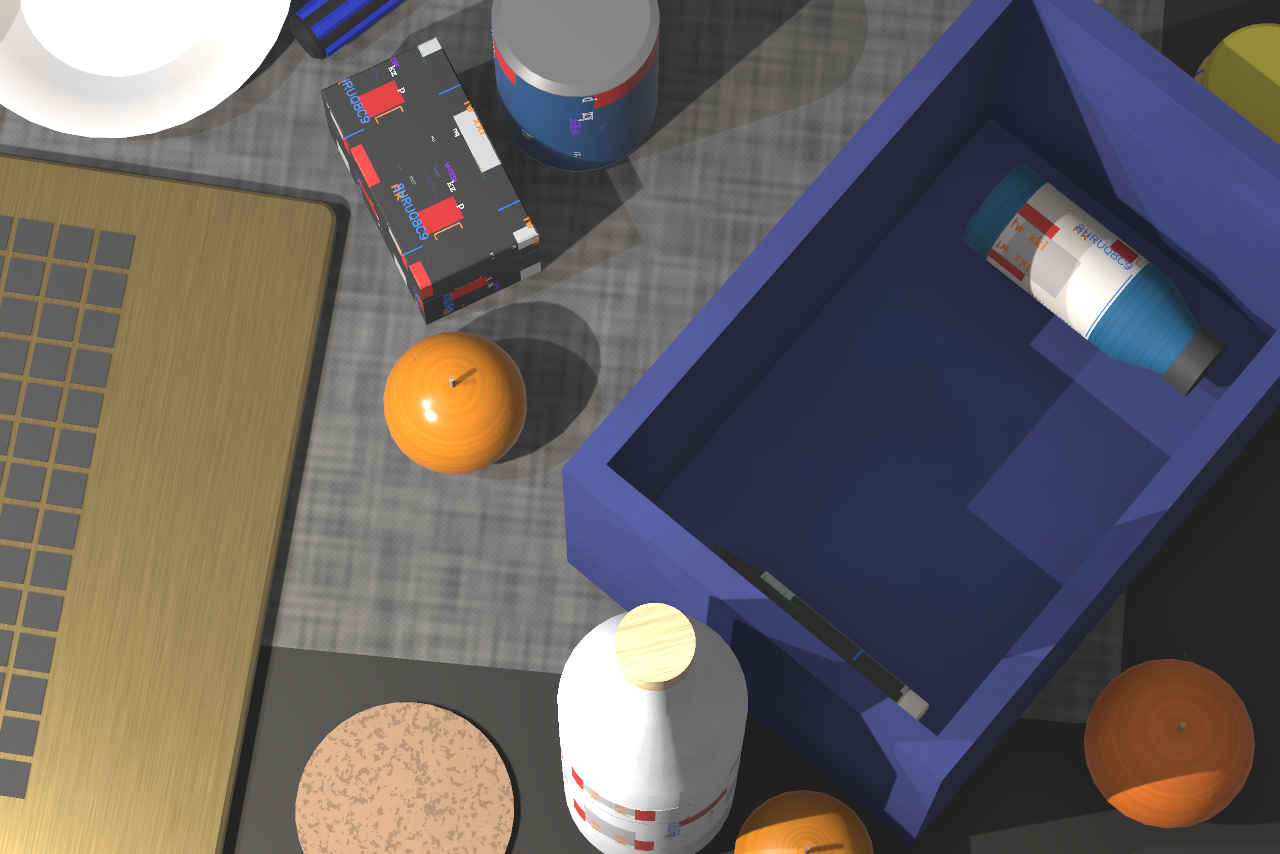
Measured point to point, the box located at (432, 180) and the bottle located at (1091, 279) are 0.30 m apart.
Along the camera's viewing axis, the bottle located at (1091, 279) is 1.74 m out.
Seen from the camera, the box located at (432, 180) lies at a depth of 1.74 m.
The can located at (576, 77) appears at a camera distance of 1.70 m.
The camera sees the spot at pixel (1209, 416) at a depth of 1.60 m.
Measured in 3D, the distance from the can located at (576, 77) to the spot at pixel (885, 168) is 0.14 m.
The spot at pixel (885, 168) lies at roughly 1.67 m from the camera.
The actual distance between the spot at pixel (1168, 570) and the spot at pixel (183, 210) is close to 0.48 m.
